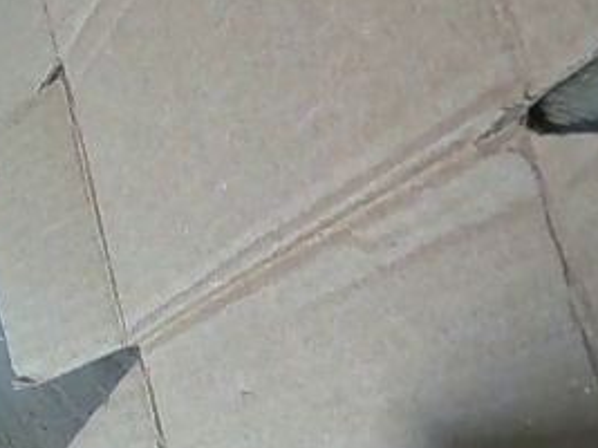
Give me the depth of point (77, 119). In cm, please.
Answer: 17.0
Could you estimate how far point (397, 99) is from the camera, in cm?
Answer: 9.3
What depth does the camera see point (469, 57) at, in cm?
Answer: 8.4
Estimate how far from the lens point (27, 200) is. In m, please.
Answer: 0.198
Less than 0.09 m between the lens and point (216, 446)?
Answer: no
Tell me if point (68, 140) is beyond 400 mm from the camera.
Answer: no
